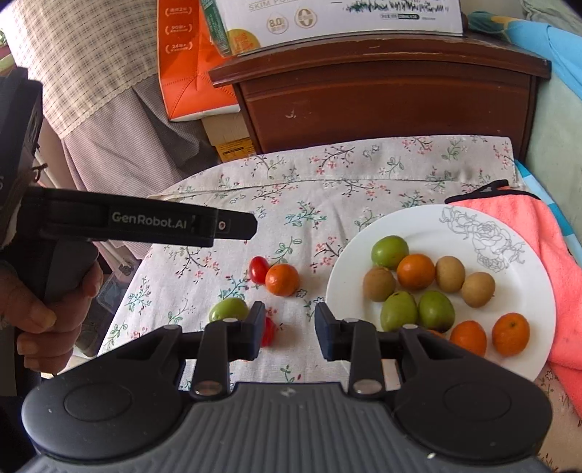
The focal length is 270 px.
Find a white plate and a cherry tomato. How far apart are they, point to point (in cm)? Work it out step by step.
White plate: at (418, 226), depth: about 24.1 cm
Cherry tomato: at (258, 269), depth: about 25.1 cm
Gap in the image plane: about 15.9 cm
Depth gap = 25.1 - 24.1 = 1.0 cm
Distance = sqrt(gap in the image plane^2 + depth gap^2) = sqrt(15.9^2 + 1.0^2) = 15.9 cm
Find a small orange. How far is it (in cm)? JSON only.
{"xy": [282, 279], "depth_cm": 22.9}
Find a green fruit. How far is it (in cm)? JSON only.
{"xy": [228, 309], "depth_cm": 21.6}
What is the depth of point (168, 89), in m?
0.43
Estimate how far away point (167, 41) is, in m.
0.38
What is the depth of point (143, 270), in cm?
31.8
